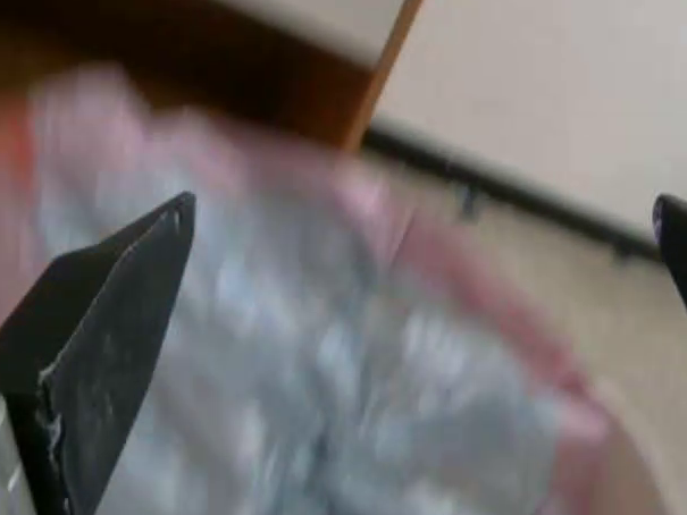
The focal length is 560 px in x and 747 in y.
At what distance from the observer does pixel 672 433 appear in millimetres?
924

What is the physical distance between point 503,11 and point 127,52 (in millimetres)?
524

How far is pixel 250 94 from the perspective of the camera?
2.463 feet

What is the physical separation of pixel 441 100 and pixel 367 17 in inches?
18.93

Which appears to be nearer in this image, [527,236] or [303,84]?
[303,84]

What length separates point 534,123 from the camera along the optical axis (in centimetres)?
93.7

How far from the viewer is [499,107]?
90.2cm

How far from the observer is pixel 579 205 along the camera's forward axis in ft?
3.537

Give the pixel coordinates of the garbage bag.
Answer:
(302,380)

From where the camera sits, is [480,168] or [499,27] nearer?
[499,27]

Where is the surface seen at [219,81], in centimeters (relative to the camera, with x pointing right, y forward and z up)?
(-16.5, 74.0, 17.8)

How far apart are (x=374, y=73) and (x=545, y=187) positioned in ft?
2.250

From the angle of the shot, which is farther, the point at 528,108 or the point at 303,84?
the point at 528,108

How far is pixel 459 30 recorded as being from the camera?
0.807 meters

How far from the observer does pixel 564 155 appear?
0.993 metres

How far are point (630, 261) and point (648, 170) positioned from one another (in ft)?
0.685

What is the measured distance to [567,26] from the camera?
836 mm

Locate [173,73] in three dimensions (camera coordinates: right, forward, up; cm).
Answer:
(-21.5, 70.1, 17.5)
